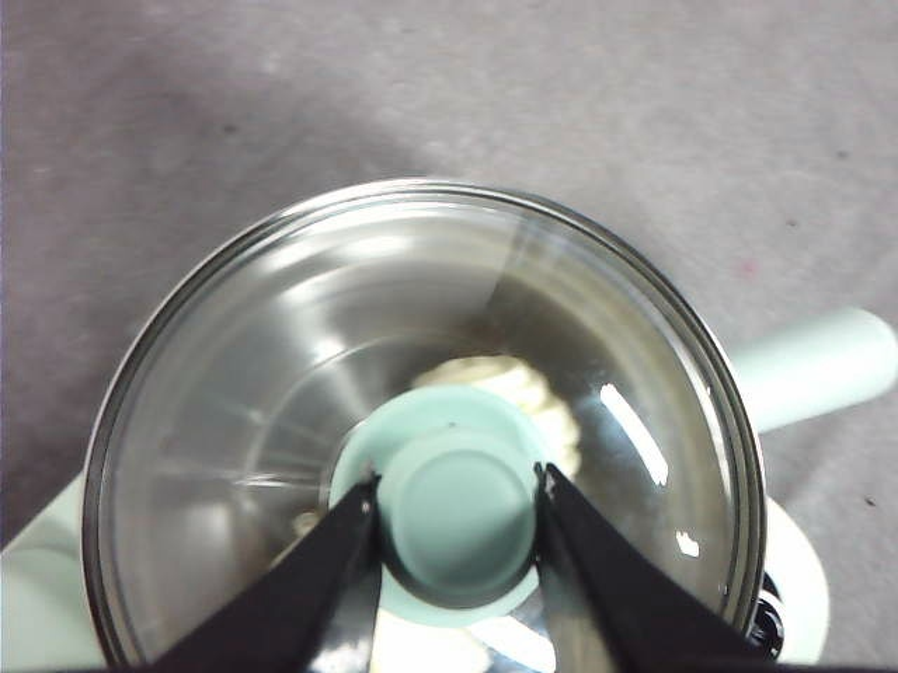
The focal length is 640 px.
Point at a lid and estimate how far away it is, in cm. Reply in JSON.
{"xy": [372, 293], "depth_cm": 17.1}
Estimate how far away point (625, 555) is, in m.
0.087
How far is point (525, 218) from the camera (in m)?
0.169
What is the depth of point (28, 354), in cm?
28.5
